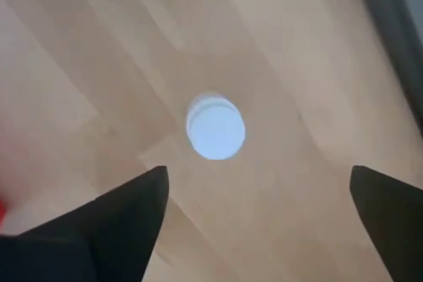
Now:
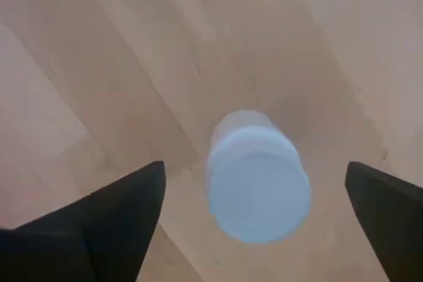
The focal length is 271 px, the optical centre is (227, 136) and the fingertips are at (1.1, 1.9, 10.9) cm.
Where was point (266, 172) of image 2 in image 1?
[222, 120]
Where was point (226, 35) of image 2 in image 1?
[192, 40]
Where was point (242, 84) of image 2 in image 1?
[204, 74]
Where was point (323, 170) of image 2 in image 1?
[259, 128]
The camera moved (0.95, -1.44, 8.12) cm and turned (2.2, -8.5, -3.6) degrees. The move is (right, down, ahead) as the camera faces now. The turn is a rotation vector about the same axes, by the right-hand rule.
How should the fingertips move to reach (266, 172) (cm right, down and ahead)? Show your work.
Match in image 1: (222, 120)
Lens distortion: small
Corrected for the turn = (222, 120) rotated by (-2.2, 8.5, 3.6) degrees = (263, 131)
Disparity in y = 131 - 172 = -41 px
Pixels from centre = 131 - 136 = -5 px
Depth = (focal length * move down - pixels from centre * move ahead) / disparity = (271 * (-1.44) - (-5) * 8.12) / (-41) = (-390.24 - (-40.6)) / (-41) = -349.64 / (-41) = 8.5 cm
Right of the camera = (x - centre x) * depth / focal length = (266 - 227) * 8.5 / 271 = 1.2 cm
Down from the camera = (y - centre y) * depth / focal length = (172 - 136) * 8.5 / 271 = 1.1 cm
Offset = (right, down, depth) - fingertips = (1.2, 1.1, 8.5) - (1.1, 1.9, 10.9) = (0.1, -0.8, -2.4) cm
Would closing now pinch that exact spot? maybe
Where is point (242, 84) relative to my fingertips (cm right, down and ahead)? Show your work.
Match in image 1: (204, 74)
Lens distortion: small
Corrected for the turn = (204, 74) rotated by (-2.2, 8.5, 3.6) degrees = (248, 85)
Disparity in x = 248 - 242 = 6 px, too small to triangulate
Depth: about 15.7 cm
Right of the camera = (x - centre x) * depth / focal length = (242 - 227) * 15.7 / 271 = 0.9 cm
Down from the camera = (y - centre y) * depth / focal length = (84 - 136) * 15.7 / 271 = -3.0 cm
Offset = (right, down, depth) - fingertips = (0.9, -3.0, 15.7) - (1.1, 1.9, 10.9) = (-0.2, -4.9, 4.8) cm
Would closing now pinch that exact spot? no
